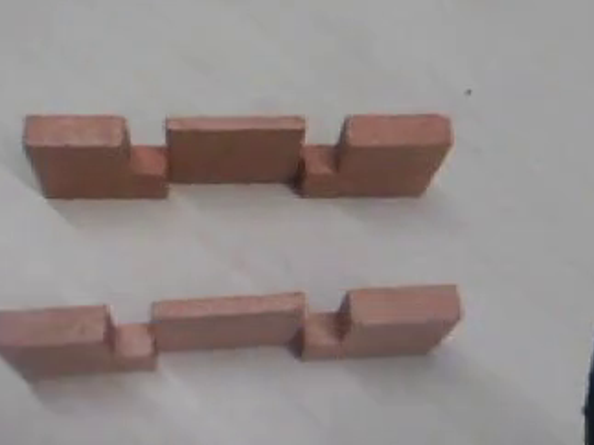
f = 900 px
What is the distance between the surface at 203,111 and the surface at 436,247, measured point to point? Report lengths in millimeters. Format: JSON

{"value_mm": 54}

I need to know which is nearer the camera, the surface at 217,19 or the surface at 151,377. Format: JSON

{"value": "surface at 151,377"}

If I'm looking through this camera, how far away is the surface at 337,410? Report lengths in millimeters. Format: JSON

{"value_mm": 165}

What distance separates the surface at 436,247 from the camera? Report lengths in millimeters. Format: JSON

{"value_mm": 179}

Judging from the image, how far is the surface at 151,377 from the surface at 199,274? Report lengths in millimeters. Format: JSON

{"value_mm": 21}

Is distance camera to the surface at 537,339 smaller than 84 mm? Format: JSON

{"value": false}

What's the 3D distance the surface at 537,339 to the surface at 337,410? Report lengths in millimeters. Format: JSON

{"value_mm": 39}

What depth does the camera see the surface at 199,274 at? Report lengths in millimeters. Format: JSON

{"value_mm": 172}

